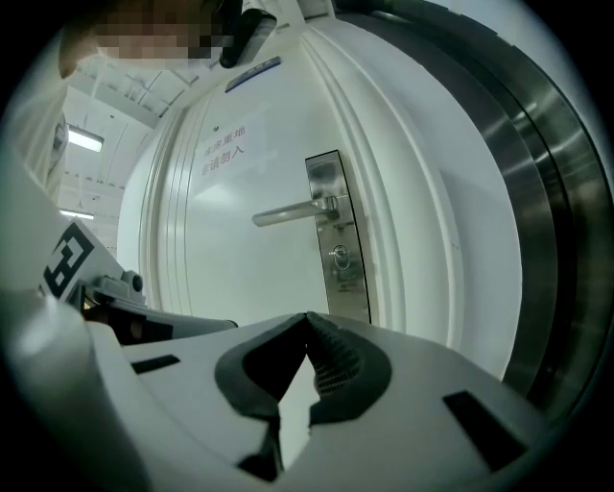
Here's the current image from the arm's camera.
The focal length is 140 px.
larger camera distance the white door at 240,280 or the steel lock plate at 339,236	The white door.
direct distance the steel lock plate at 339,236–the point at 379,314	136 mm.
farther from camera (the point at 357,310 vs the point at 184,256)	The point at 184,256.
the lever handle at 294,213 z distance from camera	202 mm.
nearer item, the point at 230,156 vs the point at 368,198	The point at 368,198.
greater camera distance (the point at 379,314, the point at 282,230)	The point at 282,230.
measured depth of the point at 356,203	230 mm.
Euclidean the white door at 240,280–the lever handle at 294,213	201 mm.
